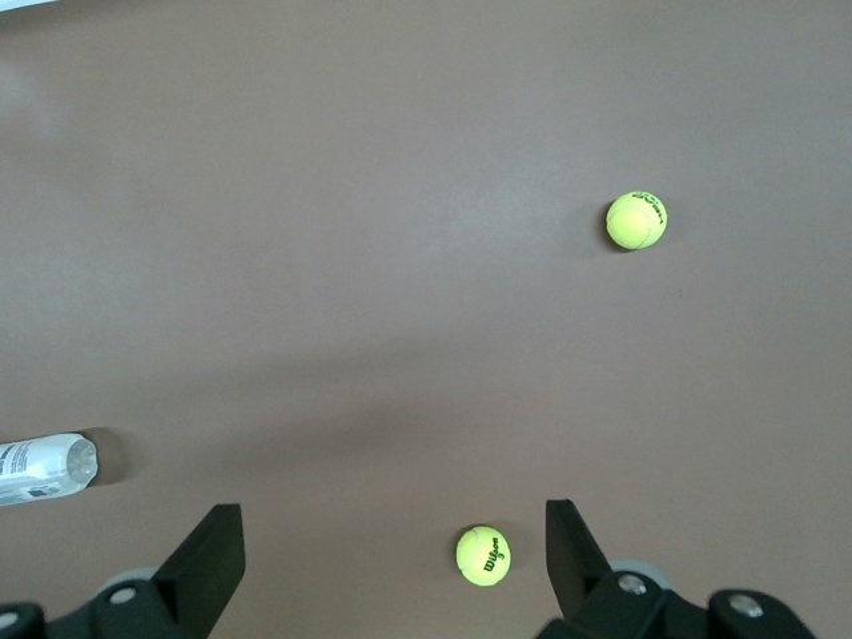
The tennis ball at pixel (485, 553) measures 0.068 m across.
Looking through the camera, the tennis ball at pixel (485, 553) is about 0.628 m away.
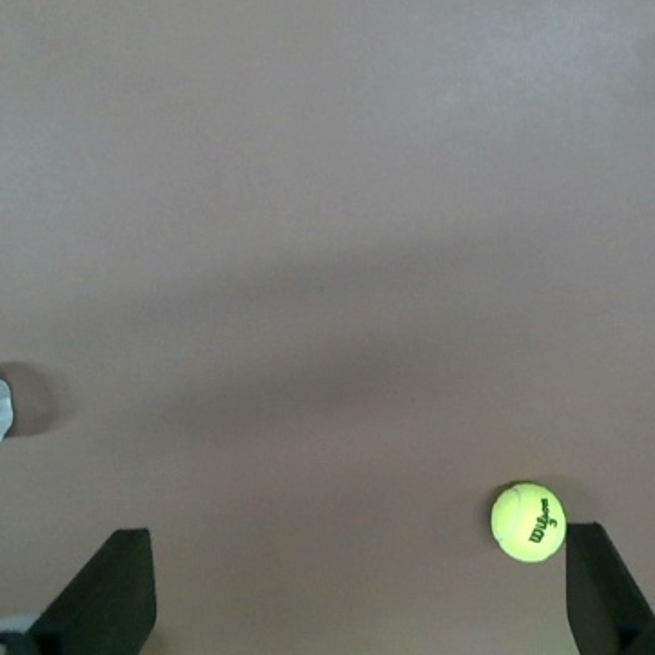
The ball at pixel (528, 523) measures 0.067 m across.
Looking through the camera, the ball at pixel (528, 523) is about 0.627 m away.
